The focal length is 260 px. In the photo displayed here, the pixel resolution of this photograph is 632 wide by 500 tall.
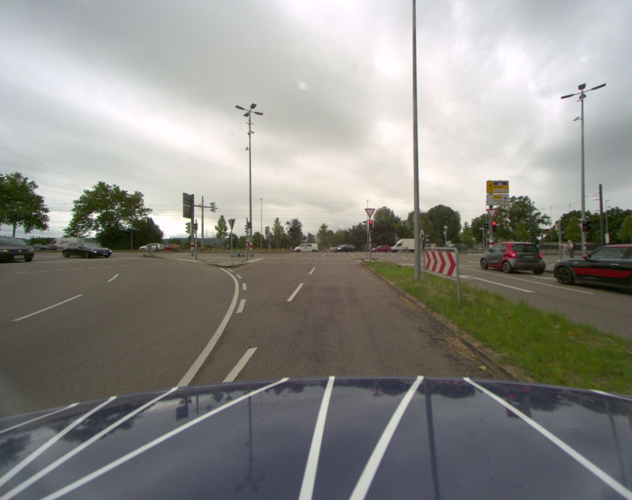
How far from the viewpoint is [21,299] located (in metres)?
9.13

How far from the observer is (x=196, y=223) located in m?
23.6

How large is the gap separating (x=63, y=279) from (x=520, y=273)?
22630 mm

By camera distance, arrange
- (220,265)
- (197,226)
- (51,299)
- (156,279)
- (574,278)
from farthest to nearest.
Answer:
(197,226) → (220,265) → (156,279) → (51,299) → (574,278)

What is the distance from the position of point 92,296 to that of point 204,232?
54282mm

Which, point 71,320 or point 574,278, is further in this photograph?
point 574,278

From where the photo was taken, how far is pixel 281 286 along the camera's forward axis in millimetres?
10198

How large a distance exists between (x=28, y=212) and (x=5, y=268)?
183 ft

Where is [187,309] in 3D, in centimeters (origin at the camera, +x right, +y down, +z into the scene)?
(-335, 156, 718)

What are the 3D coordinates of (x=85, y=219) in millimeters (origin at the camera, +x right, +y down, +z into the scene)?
(-46615, -6127, 56384)

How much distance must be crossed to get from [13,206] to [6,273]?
63.0 meters

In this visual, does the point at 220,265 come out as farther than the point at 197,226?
No

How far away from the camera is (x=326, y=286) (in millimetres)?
9757

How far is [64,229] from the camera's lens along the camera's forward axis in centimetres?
5712

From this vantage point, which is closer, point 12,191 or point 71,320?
point 71,320

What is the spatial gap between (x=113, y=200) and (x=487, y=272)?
238 feet

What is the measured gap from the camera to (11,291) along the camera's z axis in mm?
10541

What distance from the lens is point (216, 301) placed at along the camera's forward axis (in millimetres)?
8029

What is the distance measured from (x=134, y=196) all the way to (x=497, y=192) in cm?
7137

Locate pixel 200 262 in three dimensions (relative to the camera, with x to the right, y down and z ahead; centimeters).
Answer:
(-916, 101, 2171)

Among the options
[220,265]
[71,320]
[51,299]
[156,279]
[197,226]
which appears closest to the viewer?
[71,320]

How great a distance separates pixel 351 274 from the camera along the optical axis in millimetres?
12724

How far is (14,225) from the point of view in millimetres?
62379
